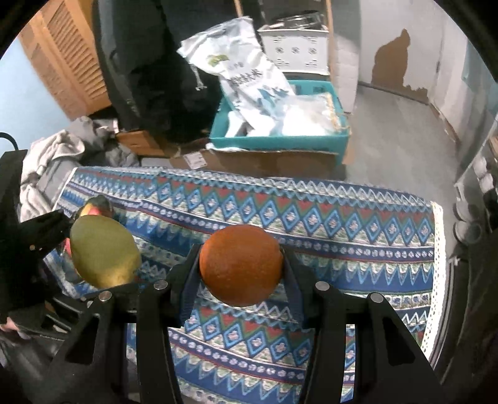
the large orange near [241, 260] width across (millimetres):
43
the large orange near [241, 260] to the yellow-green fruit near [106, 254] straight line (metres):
0.12
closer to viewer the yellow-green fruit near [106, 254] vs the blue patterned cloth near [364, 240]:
yellow-green fruit
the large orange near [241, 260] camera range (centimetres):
9
